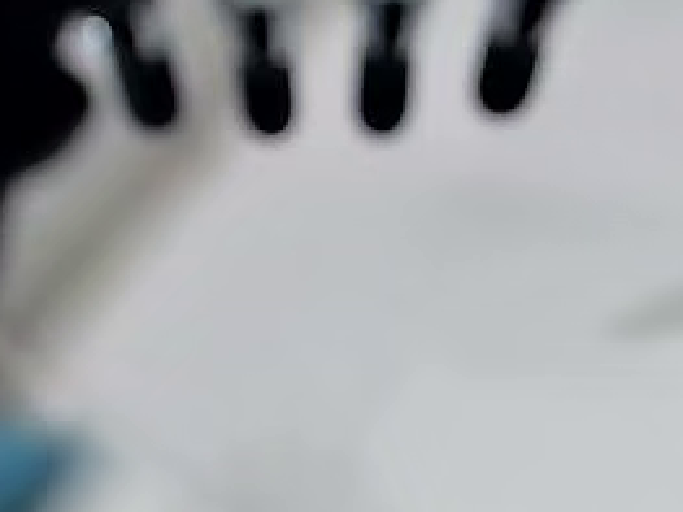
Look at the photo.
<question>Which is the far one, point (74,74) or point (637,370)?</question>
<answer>Point (637,370) sits farther back.</answer>
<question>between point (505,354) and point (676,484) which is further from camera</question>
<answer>Point (505,354) is the more distant one.</answer>
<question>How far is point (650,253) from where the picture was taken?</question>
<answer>Point (650,253) sits about 16.0 inches away.</answer>
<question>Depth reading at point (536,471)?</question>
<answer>It's 14.7 inches away.</answer>
